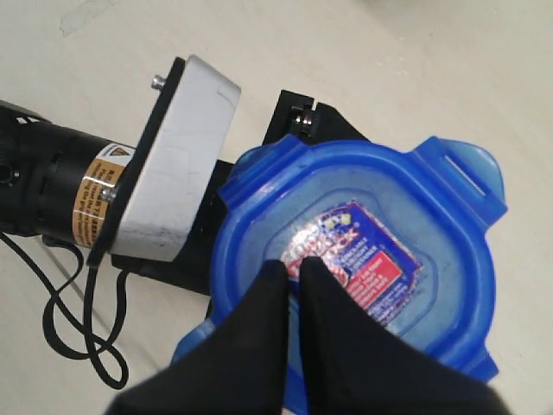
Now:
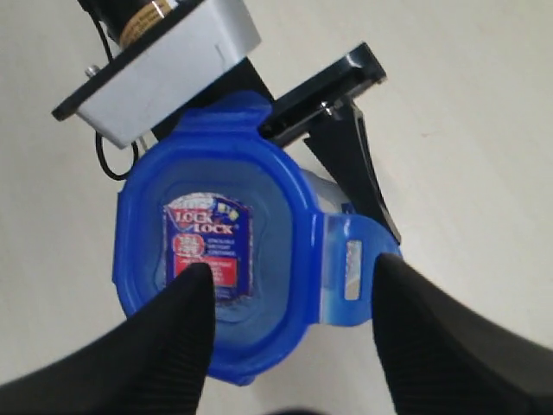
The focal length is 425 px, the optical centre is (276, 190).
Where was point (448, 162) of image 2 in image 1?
hidden
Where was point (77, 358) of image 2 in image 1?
on the gripper
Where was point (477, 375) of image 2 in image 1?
on the gripper
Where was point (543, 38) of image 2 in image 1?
[456, 103]
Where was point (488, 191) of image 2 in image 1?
hidden
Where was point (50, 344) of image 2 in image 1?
out of view
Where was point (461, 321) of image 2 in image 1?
on the gripper
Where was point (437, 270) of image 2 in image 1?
hidden
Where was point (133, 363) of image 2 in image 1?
on the gripper
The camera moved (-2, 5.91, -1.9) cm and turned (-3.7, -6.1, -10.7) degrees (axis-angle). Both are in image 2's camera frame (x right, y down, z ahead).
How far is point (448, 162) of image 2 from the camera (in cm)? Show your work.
Match in image 1: hidden, so can't triangulate
Depth ≈ 32.2 cm
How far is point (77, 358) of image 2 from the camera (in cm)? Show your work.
Match in image 1: it moves with the camera, so can't triangulate
Depth ≈ 6.8 cm
